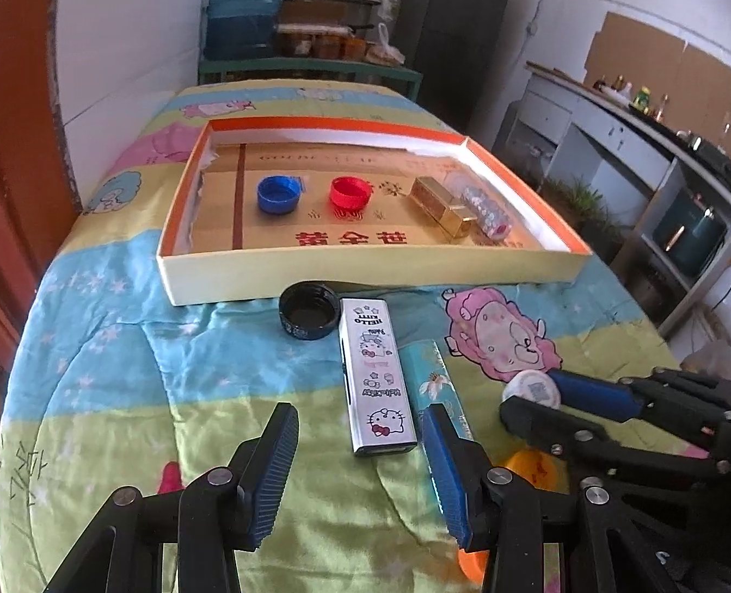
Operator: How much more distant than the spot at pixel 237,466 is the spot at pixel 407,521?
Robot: roughly 3.1 cm
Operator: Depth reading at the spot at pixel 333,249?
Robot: roughly 15.7 cm
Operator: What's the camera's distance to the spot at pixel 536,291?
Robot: roughly 21.9 cm
